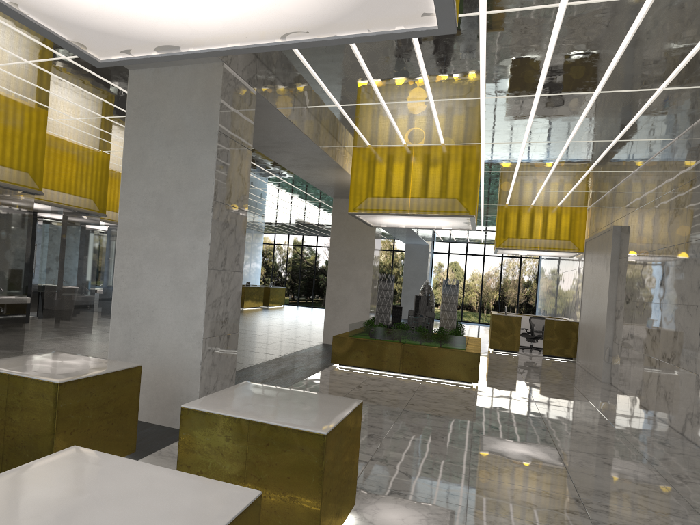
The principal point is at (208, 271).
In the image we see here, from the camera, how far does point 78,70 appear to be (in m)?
10.9

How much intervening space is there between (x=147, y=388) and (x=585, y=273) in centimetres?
1909

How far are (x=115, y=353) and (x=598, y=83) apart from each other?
8972mm

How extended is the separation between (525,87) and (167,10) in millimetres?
8308

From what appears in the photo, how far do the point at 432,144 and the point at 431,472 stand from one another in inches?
375

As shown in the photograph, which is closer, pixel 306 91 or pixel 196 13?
pixel 196 13

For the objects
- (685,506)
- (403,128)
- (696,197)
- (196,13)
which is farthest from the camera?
(403,128)

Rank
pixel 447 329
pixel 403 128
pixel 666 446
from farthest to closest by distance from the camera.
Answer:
pixel 447 329 > pixel 403 128 > pixel 666 446

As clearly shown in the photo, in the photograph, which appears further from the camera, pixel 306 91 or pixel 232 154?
pixel 306 91

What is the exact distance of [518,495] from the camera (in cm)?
680

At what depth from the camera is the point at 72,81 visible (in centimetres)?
1161

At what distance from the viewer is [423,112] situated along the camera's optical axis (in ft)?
39.0

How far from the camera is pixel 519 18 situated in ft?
24.7

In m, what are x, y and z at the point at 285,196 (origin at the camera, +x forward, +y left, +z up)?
(25.91, -3.44, 3.32)

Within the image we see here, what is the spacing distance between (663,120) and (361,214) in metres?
6.40

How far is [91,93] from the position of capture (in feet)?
41.0

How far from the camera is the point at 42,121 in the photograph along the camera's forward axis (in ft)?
45.8

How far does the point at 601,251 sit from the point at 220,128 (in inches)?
626

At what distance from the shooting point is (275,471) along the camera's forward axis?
4695 millimetres

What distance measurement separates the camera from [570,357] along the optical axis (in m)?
22.3

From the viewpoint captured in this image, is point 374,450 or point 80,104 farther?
point 80,104

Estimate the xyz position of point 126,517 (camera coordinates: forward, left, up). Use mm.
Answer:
(2741, 390, -1155)

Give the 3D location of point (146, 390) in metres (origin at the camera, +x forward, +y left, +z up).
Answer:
(8.78, 0.93, -1.79)
